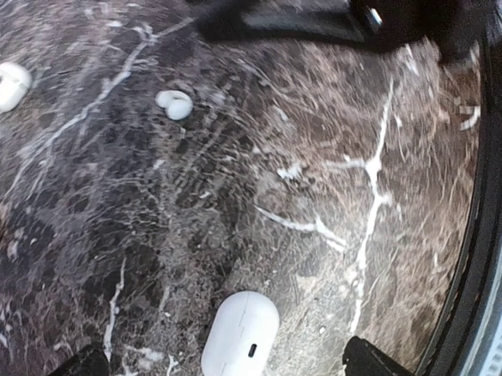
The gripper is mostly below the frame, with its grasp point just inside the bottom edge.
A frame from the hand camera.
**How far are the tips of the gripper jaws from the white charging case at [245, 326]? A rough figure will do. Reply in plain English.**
Distance from the fingertips to the white charging case at [245, 326]: 7 centimeters.

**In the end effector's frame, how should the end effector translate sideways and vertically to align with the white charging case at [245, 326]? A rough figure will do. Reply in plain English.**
It's 1 centimeter to the right and 4 centimeters down.

